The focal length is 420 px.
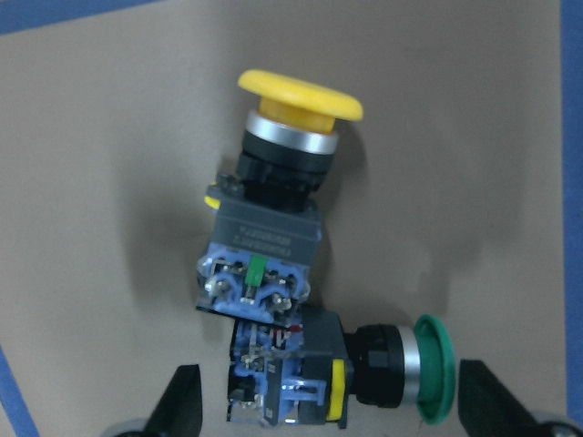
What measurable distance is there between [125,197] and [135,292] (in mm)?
39

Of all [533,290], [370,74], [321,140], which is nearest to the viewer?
[321,140]

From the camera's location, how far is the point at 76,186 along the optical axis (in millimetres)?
156

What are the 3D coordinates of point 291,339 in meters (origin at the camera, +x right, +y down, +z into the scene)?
(-0.001, 0.041, 0.145)

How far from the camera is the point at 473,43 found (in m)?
0.146

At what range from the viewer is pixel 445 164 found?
0.158 metres

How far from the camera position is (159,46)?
14.4 cm

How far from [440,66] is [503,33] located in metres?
0.024

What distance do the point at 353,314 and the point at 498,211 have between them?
0.070 m

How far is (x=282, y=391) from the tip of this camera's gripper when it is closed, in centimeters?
2.5

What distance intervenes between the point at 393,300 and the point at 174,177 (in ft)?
0.325

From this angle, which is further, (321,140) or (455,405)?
(455,405)

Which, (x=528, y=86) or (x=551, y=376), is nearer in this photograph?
(x=528, y=86)

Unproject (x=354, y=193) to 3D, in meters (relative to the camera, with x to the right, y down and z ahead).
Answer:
(0.023, -0.010, 0.160)

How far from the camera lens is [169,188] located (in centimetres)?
15.7

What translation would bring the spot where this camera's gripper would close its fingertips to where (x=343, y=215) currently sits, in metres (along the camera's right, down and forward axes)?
(0.007, -0.059, 0.002)

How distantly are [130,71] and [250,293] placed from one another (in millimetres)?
87

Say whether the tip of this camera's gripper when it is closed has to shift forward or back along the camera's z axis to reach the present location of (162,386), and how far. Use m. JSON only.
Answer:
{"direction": "forward", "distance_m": 0.019}

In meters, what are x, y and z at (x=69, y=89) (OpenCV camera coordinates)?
(-0.078, -0.045, 0.146)

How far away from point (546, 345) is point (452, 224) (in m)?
0.072

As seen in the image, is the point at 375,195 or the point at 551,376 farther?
the point at 551,376

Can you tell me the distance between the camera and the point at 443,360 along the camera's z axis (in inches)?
5.84

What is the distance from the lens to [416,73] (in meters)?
0.149

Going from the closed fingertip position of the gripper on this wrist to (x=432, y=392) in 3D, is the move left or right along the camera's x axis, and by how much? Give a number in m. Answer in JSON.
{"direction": "right", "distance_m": 0.037}

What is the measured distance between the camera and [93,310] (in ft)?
0.555

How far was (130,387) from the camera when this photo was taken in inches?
7.05

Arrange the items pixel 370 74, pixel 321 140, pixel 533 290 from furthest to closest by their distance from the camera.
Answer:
pixel 533 290 > pixel 370 74 > pixel 321 140
